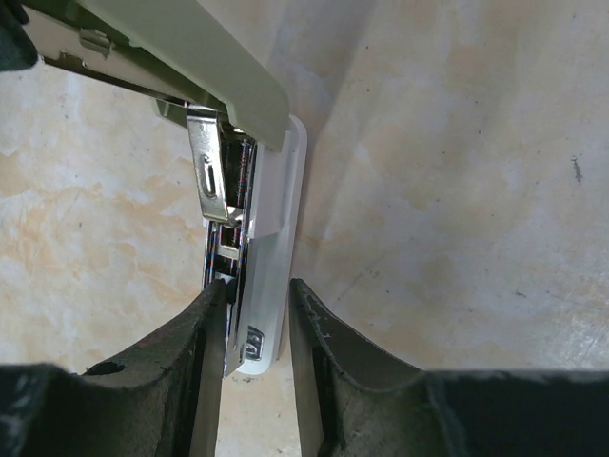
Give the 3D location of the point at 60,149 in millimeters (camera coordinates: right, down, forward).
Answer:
(-132, -43, 211)

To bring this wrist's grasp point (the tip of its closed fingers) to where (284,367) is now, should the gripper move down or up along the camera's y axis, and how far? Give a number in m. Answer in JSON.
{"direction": "down", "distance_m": 0.036}

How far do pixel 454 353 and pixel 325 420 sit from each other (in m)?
0.090

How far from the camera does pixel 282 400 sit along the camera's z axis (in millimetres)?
174

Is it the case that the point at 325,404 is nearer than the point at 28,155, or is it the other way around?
the point at 325,404

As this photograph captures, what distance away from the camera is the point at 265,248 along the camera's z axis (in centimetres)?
15.4

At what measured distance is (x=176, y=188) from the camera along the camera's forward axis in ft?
0.598

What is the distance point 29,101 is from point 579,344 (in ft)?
0.894

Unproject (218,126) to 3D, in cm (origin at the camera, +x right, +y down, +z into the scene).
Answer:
(-2.5, -3.0, 11.8)

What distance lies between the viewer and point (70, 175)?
0.210 m

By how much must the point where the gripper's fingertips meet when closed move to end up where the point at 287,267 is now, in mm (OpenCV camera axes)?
(10, -7, 11)

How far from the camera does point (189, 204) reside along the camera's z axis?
18.0 cm

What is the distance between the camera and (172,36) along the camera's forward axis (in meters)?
0.077

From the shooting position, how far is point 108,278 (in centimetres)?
20.8

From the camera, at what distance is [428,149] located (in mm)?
138

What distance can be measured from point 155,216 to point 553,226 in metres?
0.157

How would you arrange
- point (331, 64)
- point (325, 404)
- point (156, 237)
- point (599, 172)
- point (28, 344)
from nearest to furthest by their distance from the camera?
1. point (325, 404)
2. point (599, 172)
3. point (331, 64)
4. point (156, 237)
5. point (28, 344)

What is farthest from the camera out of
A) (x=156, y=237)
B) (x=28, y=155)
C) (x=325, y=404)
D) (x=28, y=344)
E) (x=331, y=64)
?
(x=28, y=344)

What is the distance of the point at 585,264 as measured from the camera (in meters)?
0.125

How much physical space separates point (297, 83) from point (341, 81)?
0.017 m

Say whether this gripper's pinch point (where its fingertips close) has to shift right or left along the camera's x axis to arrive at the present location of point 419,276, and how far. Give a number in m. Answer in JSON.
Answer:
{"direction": "right", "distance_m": 0.056}

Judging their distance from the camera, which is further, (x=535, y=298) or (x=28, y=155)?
(x=28, y=155)

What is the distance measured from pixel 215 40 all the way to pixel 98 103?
13.5cm

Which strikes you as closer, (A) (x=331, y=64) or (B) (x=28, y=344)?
(A) (x=331, y=64)

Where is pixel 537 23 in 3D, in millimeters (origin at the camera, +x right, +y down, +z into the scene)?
(66, -58, 123)

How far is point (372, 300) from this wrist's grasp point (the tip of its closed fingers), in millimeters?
42

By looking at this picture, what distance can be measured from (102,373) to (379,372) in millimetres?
47
